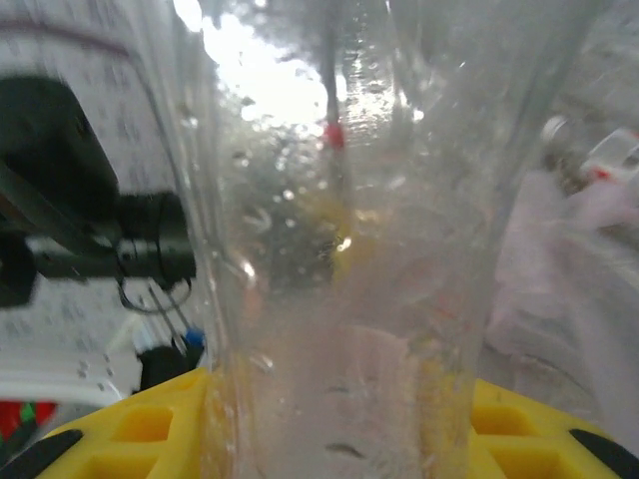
[INFO] distance from camera to the point at (x=96, y=446) (mm): 59
[INFO] spatial distance the point at (x=13, y=148) to the point at (x=126, y=144) (mm): 562
[INFO] range to the point at (x=13, y=148) (mm): 158
[INFO] the point at (x=533, y=190) distance from the point at (x=592, y=113) (mm): 124
[INFO] farther from lens, the point at (x=126, y=144) or the point at (x=592, y=113): point at (x=126, y=144)
[INFO] depth reading for the point at (x=6, y=169) (mm): 161
[INFO] line length the point at (x=135, y=432) to the point at (x=96, y=446) (mm): 6
